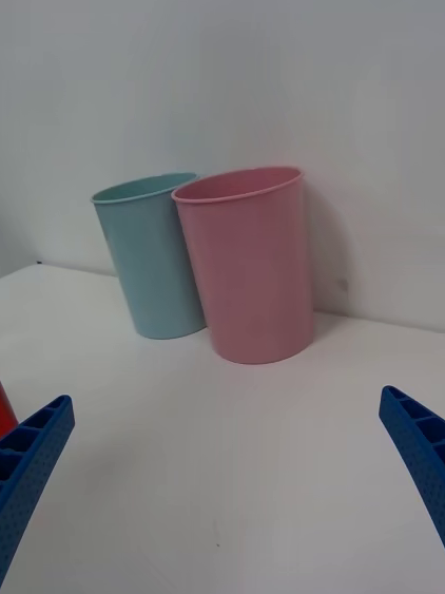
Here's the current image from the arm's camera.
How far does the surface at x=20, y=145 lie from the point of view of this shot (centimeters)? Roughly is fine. 96 cm
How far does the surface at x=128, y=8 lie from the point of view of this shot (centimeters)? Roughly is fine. 61 cm
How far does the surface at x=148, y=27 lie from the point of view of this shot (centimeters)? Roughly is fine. 60 cm
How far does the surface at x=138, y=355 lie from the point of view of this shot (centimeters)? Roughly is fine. 62 cm
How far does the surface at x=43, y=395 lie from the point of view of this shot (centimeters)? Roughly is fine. 57 cm
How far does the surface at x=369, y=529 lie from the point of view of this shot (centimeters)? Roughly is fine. 32 cm
